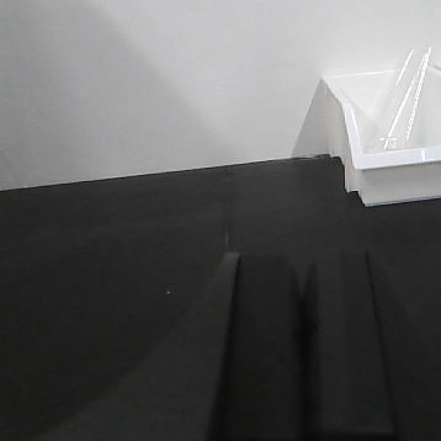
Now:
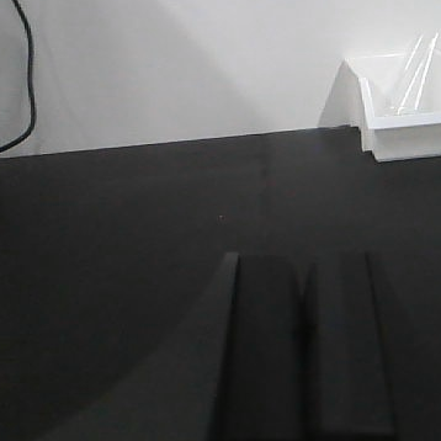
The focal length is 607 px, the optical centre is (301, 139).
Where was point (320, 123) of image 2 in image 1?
[295, 152]
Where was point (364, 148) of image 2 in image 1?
[348, 188]
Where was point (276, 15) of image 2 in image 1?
[242, 27]
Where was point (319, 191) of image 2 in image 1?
[295, 250]
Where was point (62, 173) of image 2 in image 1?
out of view
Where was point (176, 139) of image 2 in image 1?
[125, 174]
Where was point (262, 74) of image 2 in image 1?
[227, 96]
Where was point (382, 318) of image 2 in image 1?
on the gripper
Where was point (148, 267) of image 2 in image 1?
[64, 378]
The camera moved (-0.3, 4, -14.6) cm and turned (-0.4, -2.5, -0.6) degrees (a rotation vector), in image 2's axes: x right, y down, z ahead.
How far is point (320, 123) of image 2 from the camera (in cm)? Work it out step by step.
Same point in image 1: (295, 152)
Lens distortion: small
Without the rotation = (295, 152) rotated by (0.4, 2.5, 0.6) degrees = (321, 148)
Parallax in y = 148 - 123 = 25 px
Pixels from centre = 148 - 139 = 9 px
Depth = (focal length * move down - pixels from centre * move ahead) / parallax = (607 * 4 - 9 * (-14.6)) / 25 = (2428 - (-131.4)) / 25 = 2559.4 / 25 = 102.4 cm
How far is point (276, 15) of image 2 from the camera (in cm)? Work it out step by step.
Same point in image 1: (242, 27)
Lens distortion: small
Without the rotation = (242, 27) rotated by (0.4, 2.5, 0.6) degrees = (270, 23)
Parallax in y = 23 - 15 = 8 px, too small to triangulate
Estimated depth ≈ 96.0 cm
